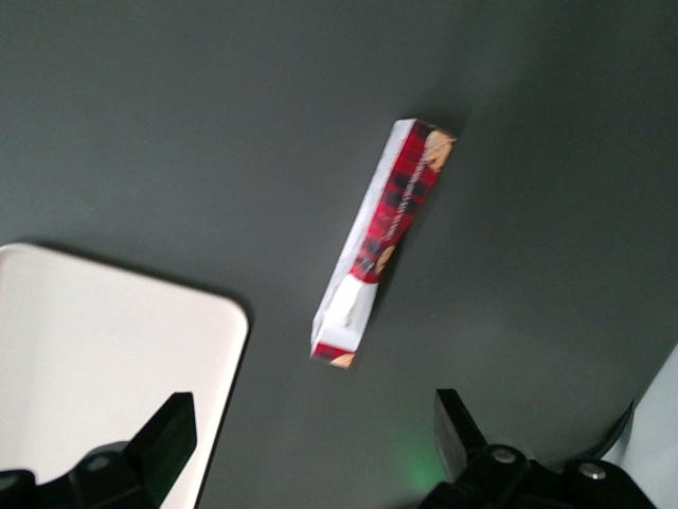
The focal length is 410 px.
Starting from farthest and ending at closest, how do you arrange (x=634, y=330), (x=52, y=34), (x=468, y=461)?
(x=634, y=330) → (x=52, y=34) → (x=468, y=461)

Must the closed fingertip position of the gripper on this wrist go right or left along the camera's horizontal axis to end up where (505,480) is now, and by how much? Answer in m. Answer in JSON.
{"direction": "right", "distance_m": 0.050}

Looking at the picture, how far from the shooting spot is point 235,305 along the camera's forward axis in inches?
17.90

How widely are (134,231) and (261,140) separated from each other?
0.163m

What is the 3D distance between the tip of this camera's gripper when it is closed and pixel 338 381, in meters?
0.352

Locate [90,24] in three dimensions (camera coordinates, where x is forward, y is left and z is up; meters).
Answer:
(0.362, 0.222, 0.208)

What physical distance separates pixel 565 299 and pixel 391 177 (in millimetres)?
288

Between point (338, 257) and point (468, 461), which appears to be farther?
point (338, 257)

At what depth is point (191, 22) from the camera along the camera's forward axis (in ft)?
1.223

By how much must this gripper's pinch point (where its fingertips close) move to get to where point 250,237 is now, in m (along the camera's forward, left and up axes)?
(0.275, 0.085, 0.077)

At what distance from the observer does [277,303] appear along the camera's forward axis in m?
0.464

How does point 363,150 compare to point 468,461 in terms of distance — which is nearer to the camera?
point 468,461

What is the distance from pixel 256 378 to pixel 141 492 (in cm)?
42.2

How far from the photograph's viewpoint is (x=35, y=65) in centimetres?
36.9

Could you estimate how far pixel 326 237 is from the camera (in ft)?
1.464

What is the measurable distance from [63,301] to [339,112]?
356 mm

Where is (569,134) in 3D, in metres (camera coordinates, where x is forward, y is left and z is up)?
(0.429, -0.239, 0.132)

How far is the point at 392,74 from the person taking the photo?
1.312 feet

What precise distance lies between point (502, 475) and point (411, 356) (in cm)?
41.2

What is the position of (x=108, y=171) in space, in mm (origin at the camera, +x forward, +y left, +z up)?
(403, 230, 88)

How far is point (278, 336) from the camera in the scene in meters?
0.477

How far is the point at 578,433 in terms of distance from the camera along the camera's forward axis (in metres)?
0.559

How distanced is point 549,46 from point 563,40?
0.014m

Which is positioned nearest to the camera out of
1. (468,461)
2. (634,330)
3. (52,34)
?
(468,461)

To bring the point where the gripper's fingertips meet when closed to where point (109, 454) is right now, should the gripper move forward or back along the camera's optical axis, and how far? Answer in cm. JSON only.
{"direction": "back", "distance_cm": 5.6}

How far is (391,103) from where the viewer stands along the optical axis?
408 millimetres

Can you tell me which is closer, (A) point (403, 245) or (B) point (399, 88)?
(B) point (399, 88)
